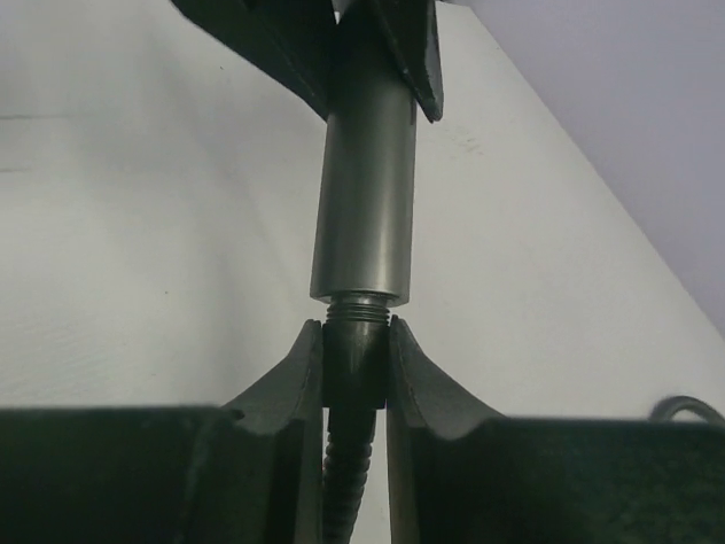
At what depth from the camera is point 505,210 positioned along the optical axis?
1.573 ft

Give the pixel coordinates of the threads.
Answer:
[360,302]

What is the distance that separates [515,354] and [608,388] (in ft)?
0.366

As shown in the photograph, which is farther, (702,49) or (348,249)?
(702,49)

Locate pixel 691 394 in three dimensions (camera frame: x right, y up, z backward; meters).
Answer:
(0.351, -0.130, -0.470)

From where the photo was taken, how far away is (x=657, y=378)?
0.456m

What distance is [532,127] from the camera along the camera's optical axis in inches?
24.39

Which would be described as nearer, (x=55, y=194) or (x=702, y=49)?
(x=55, y=194)

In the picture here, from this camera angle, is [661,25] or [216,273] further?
[661,25]

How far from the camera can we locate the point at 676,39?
53.9 cm

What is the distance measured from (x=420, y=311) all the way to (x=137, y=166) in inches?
9.01

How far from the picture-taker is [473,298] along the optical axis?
38.8cm

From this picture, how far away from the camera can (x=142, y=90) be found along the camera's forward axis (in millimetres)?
338

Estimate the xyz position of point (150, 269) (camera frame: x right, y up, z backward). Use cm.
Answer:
(-12.9, 0.2, -27.2)

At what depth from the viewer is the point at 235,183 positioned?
334 mm

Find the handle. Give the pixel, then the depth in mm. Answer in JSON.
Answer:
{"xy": [365, 203], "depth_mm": 140}

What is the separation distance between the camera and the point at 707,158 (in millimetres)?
542

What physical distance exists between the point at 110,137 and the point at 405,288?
0.265 metres

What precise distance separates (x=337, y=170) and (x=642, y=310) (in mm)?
498
